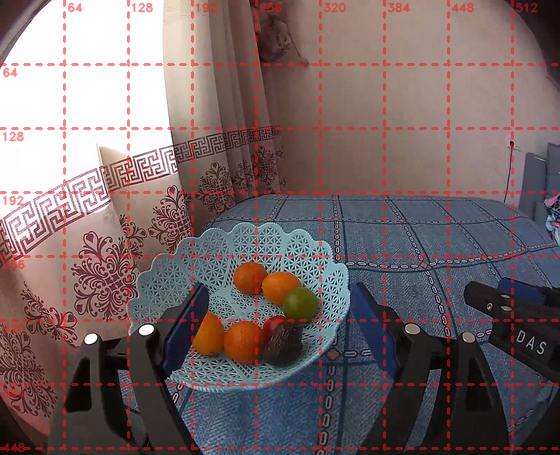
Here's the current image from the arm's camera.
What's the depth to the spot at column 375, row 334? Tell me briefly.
78 mm.
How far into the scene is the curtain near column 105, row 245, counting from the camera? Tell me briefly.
About 203 mm.
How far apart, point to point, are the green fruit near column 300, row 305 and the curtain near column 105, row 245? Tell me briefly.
It comes to 238 mm.
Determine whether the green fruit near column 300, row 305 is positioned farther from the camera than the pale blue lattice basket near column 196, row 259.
nope
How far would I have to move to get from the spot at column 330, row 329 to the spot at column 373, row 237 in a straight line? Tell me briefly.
About 212 mm.
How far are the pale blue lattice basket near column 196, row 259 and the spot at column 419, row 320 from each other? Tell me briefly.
Just about 273 mm.
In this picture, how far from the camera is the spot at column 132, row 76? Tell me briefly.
Roughly 231 mm from the viewpoint.
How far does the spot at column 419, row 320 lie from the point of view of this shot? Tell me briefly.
It's roughly 175 mm from the lens.
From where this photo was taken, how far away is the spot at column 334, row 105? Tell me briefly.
Close to 906 mm.
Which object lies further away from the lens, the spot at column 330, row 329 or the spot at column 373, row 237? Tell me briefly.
the spot at column 373, row 237
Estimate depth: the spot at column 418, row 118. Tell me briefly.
Somewhere near 817 mm.
